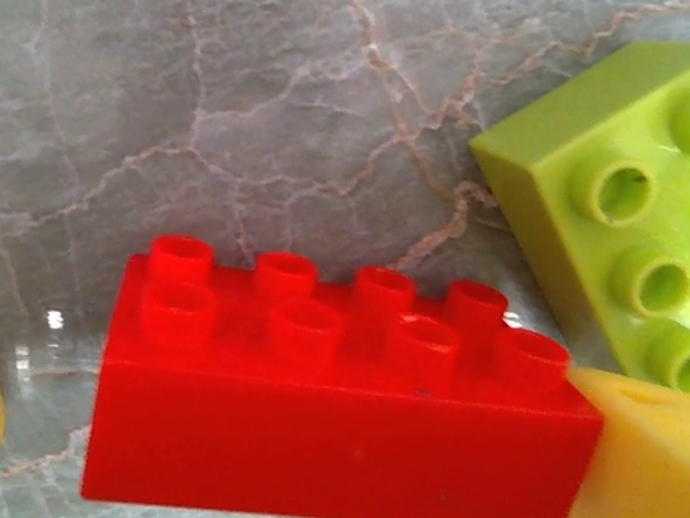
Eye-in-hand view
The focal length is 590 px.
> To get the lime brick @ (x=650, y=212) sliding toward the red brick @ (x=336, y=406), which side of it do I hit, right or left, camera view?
Right
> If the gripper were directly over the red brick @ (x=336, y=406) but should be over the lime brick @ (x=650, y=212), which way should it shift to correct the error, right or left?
Right
